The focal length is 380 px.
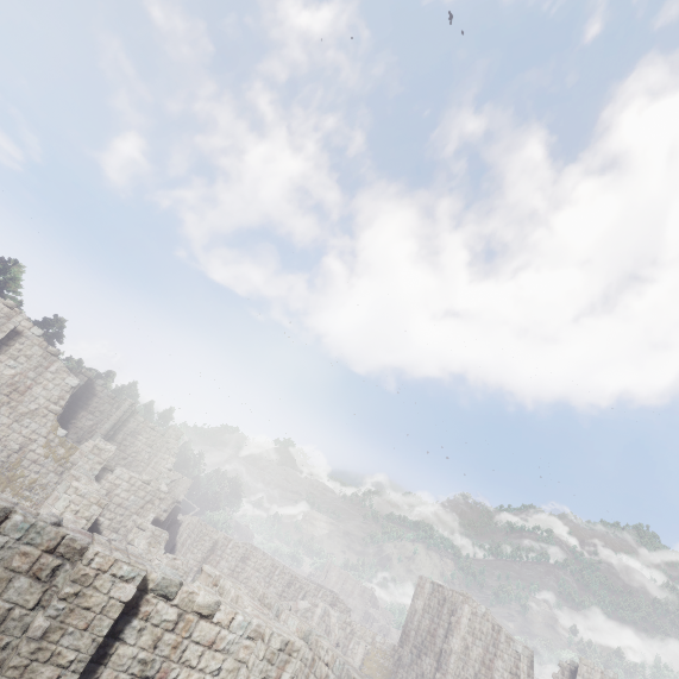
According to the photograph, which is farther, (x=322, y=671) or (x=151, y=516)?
(x=151, y=516)

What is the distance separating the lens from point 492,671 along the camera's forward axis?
26734 mm

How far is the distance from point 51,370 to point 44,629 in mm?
21716

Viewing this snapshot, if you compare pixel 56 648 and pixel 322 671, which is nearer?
pixel 56 648

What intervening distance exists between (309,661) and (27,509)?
11.2m

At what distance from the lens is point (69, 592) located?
761cm

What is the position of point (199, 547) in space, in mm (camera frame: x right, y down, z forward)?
(-11038, 16431, 29398)

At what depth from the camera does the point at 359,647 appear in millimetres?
30257

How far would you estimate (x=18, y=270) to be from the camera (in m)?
57.0

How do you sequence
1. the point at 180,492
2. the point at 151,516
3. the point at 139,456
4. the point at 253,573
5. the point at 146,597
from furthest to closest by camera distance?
the point at 180,492
the point at 139,456
the point at 253,573
the point at 151,516
the point at 146,597

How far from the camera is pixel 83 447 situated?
24462 mm

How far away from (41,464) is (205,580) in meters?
16.7

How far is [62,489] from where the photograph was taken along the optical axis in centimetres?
1951

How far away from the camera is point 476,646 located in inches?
1128

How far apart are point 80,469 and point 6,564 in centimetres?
1842

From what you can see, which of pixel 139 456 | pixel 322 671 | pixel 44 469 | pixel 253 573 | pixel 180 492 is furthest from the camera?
pixel 180 492

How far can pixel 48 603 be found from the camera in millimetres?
7657

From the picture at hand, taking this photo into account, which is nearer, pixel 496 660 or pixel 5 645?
pixel 5 645

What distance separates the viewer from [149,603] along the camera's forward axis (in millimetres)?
8615

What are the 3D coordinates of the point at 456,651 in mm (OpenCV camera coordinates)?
(9079, 24444, 29106)

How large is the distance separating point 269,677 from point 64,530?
20.4 feet

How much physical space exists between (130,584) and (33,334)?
891 inches

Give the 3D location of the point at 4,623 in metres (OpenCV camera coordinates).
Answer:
(-6.53, 5.56, 7.24)
